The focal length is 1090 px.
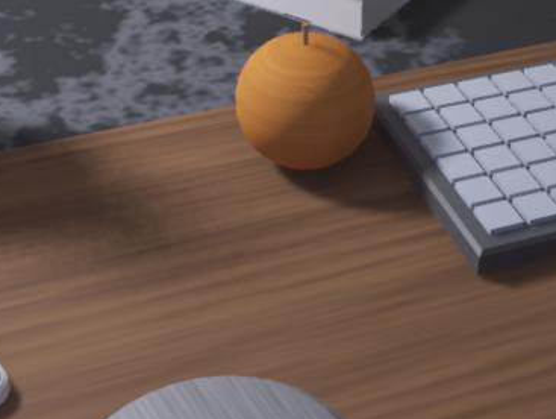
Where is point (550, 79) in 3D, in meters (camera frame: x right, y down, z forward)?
(0.139, -0.066, 0.551)

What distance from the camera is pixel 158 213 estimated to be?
0.499 meters

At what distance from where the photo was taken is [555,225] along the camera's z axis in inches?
18.29

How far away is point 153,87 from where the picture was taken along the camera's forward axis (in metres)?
0.586

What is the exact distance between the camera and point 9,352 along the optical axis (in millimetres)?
432

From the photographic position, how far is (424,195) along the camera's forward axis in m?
0.497

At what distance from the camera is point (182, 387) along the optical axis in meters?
0.268

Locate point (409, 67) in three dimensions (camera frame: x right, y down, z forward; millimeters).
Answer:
(73, -78, 598)

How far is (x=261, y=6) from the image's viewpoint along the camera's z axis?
652mm

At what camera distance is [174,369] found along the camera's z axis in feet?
1.387

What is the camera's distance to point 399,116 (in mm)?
533

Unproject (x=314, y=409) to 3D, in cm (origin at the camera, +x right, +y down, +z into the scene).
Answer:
(0.9, 4.8, 26.2)
